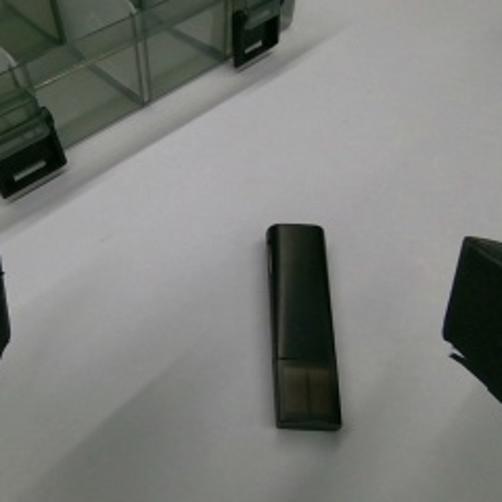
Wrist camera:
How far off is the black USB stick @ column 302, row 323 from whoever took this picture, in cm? I'd estimate 12 cm.
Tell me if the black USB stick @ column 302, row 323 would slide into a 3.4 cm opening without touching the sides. yes
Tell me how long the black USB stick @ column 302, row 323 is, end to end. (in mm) I'd say 60 mm.
